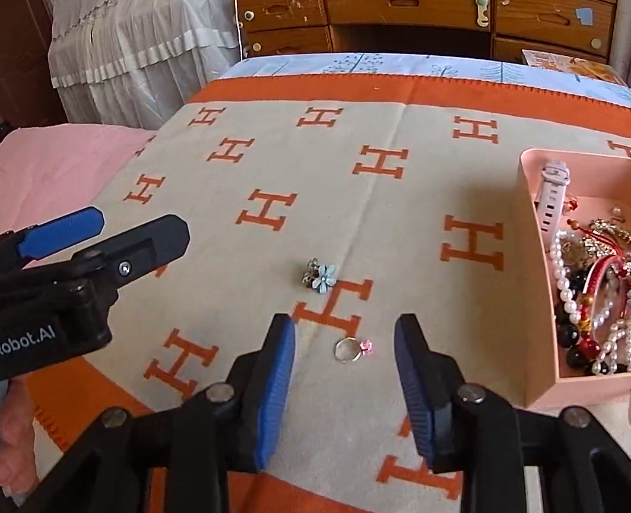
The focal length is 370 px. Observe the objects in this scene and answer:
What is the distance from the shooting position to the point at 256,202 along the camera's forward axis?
32.0 cm

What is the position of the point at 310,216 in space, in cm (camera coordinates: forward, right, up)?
(29.4, -0.4, 3.2)

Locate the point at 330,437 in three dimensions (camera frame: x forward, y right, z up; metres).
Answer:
(0.185, 0.007, -0.101)

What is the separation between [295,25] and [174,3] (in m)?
0.473

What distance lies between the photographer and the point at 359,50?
1055mm

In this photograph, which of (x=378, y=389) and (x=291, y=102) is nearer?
(x=378, y=389)

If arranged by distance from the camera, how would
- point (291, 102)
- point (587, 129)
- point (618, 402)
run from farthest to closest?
point (291, 102) → point (587, 129) → point (618, 402)

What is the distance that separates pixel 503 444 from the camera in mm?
59

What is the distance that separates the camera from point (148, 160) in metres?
0.420

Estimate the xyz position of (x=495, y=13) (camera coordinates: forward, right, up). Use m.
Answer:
(0.693, 0.457, 0.622)

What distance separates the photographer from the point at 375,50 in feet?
3.403

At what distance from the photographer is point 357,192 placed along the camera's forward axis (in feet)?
0.981

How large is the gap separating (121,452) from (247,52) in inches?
53.10

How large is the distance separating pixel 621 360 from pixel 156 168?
47.9 centimetres

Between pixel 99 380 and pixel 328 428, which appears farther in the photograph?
pixel 99 380

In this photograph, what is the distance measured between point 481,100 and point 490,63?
12.9 centimetres

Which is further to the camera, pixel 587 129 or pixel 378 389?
pixel 587 129

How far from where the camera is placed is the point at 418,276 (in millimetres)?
236

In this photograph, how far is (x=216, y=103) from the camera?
1.559ft

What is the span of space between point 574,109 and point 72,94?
7.829 ft

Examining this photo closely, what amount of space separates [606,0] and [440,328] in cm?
95.0

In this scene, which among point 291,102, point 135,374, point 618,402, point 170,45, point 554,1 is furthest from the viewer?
point 170,45

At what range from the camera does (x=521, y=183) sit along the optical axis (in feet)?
0.720
